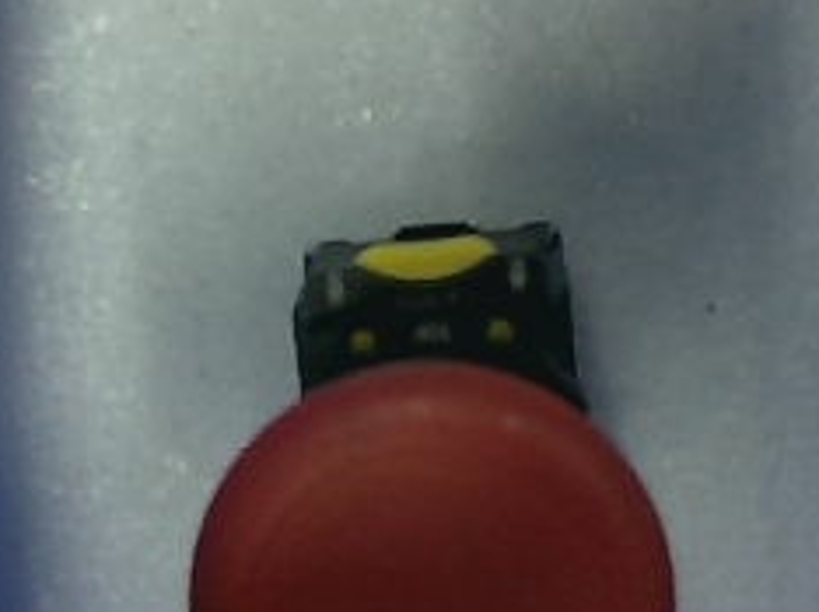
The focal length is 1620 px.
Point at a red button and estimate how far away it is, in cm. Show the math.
Pixel: (435, 568)
Edges: (194, 601), (673, 601)
Span in the image = 673 − 194 = 479 px
Real span ≈ 3.8 cm
Depth = focal length × real span / span in the image = 1620 × 3.8 / 479 = 12.9 cm
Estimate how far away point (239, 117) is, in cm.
20.1
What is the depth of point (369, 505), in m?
0.12
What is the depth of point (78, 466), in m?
0.20
